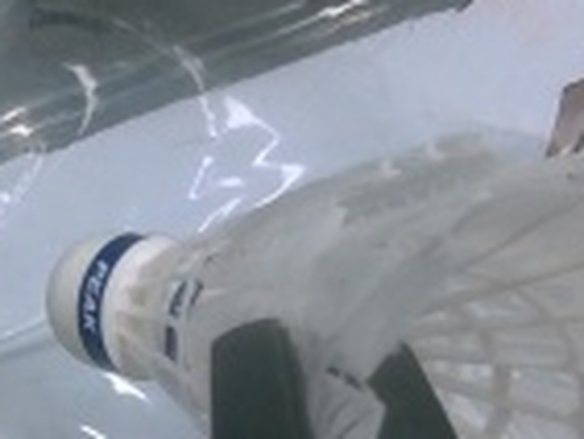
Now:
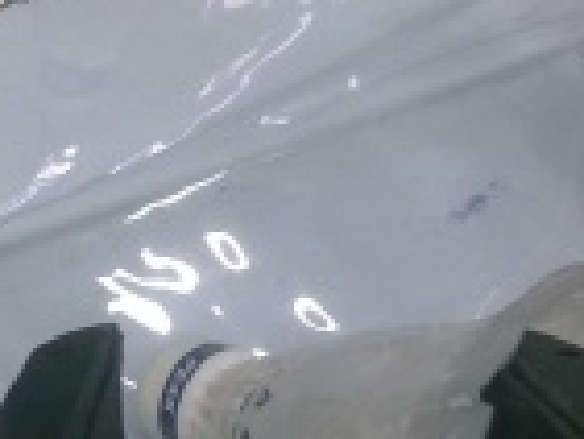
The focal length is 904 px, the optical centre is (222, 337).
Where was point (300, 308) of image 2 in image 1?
hidden
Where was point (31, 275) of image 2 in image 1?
[56, 367]
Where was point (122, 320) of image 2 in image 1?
[127, 405]
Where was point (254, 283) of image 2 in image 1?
hidden
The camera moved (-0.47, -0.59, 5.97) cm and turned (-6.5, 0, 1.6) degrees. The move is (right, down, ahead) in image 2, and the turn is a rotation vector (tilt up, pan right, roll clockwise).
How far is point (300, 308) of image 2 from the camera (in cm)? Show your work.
Same point in image 1: hidden, so can't triangulate
Estimated depth ≈ 22.1 cm
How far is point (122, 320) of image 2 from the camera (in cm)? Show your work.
Same point in image 1: (127, 405)
Lens distortion: small
Corrected for the turn = (127, 405) rotated by (6.5, 0, -1.6) degrees = (128, 305)
Shift in y = 305 − 320 = -15 px
Pixels from centre = 305 − 337 = -32 px
Depth = (focal length × move down − pixels from centre × move ahead) ÷ shift = (904 × (-0.59) − (-32) × 5.97) ÷ (-15) = (-533.36 − (-191.04)) ÷ (-15) = -342.32 ÷ (-15) = 22.8 cm
